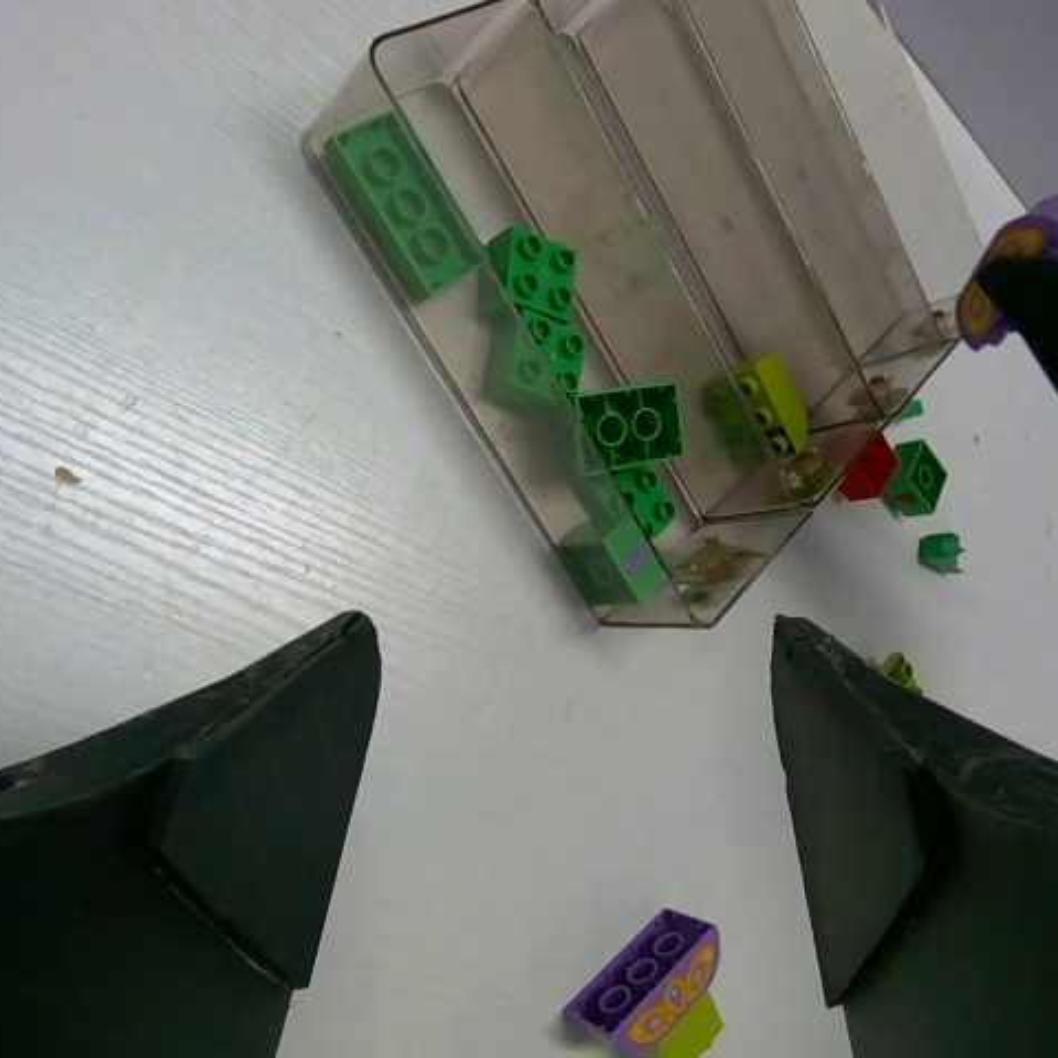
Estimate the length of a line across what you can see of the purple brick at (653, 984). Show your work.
Actual size: about 3.4 cm
Edge pixels: (621, 952), (681, 1013)
Apparent size = sqrt((681 - 621)^2 + (1013 - 952)^2) = 86 px
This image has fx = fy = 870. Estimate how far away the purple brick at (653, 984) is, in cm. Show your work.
Depth = focal length * actual size / apparent size = 870 * 3.4 / 86 = 34.4 cm
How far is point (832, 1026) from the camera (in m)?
0.440
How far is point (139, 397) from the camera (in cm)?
27.0
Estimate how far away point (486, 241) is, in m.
0.356
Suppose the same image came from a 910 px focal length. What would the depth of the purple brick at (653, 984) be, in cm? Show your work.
Depth = focal length * actual size / apparent size = 910 * 3.4 / 86 = 36.0 cm
